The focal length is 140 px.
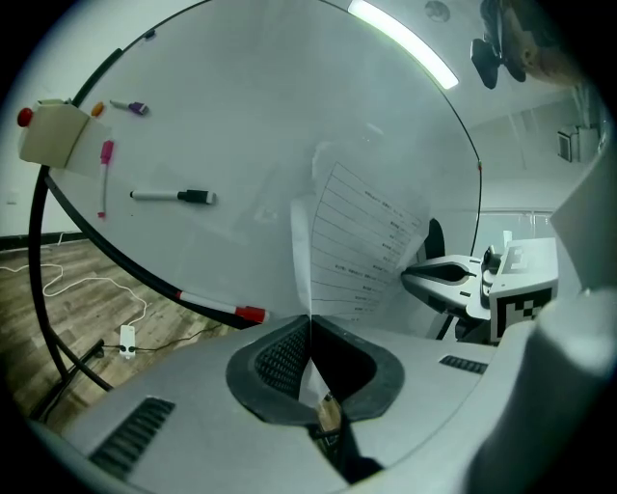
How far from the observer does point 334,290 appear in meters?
0.169

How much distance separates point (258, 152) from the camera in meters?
0.154

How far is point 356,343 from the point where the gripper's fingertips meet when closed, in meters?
0.048

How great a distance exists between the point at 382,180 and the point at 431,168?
196 mm

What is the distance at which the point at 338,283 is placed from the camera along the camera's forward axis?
0.560ft

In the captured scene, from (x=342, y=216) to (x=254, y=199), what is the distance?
104 mm

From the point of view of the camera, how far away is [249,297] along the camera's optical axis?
167 mm

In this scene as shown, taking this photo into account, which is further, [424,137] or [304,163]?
[424,137]

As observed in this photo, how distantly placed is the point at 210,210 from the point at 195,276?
0.262ft

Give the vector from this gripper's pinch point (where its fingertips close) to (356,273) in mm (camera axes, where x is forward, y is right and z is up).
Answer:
(65, 52, 19)

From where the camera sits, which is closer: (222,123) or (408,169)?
(222,123)

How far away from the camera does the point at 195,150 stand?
0.133 metres

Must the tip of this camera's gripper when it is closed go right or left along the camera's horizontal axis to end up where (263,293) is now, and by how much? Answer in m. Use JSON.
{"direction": "left", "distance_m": 0.063}

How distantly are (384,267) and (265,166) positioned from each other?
20.2 cm

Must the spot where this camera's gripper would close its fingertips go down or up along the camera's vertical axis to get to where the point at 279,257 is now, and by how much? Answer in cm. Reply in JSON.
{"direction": "up", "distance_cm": 4.0}

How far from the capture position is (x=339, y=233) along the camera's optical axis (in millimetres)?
164

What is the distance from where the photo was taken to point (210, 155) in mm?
139

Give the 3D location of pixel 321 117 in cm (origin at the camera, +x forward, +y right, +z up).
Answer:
(16.6, 1.9, 18.4)

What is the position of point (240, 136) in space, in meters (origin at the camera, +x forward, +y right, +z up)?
(0.145, -0.083, 0.136)

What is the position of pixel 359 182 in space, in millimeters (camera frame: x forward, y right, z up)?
(166, 63, 79)

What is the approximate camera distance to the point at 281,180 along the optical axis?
0.540ft

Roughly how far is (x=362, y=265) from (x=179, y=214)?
0.757ft

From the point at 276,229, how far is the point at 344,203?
0.085 meters

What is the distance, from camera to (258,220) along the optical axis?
162 mm
